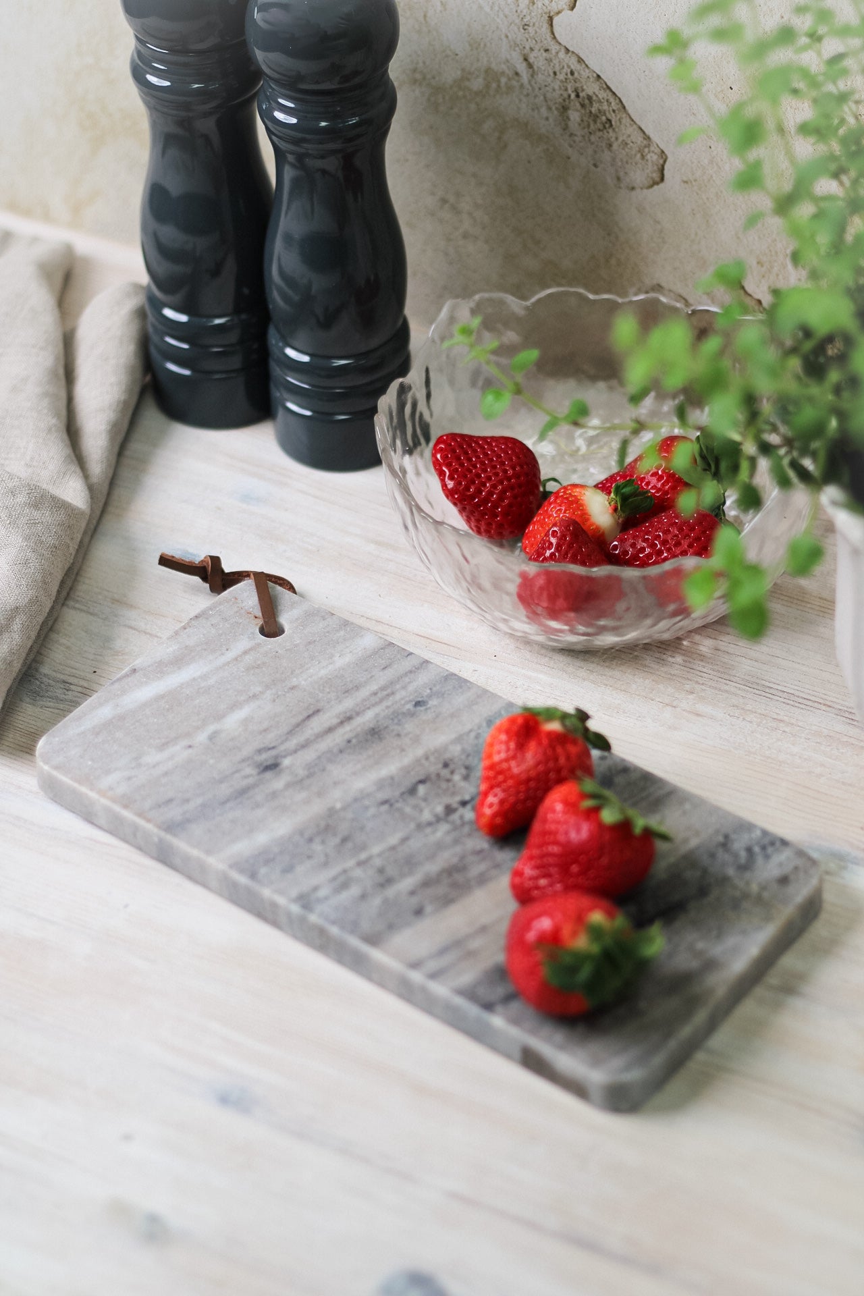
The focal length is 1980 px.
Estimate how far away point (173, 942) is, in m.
0.655
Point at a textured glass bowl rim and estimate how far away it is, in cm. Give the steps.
Location: (417, 385)
Edges: (441, 311), (693, 615)
Span in the image = sqrt((693 - 441)^2 + (615 - 311)^2) = 395 px
True span: about 15.1 cm
Depth = focal length * true span / span in the image = 1980 * 15.1 / 395 = 75.7 cm
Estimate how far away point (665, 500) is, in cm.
74.6
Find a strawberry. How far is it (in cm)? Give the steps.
Location: (576, 953)
Edges: (504, 959), (662, 945)
Span in the image = sqrt((662 - 504)^2 + (959 - 945)^2) = 159 px
True span: about 4.8 cm
Depth = focal length * true span / span in the image = 1980 * 4.8 / 159 = 59.8 cm
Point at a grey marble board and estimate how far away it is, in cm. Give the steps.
Location: (400, 836)
Edges: (90, 700), (750, 985)
Span in the image = sqrt((750 - 90)^2 + (985 - 700)^2) = 719 px
True span: about 24.3 cm
Depth = focal length * true span / span in the image = 1980 * 24.3 / 719 = 66.9 cm
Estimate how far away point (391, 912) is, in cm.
64.2
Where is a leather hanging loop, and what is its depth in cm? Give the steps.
Location: (231, 580)
Edges: (160, 553), (281, 628)
Span in the image = sqrt((281 - 160)^2 + (628 - 553)^2) = 142 px
True span: about 5.5 cm
Depth = focal length * true span / span in the image = 1980 * 5.5 / 142 = 76.7 cm
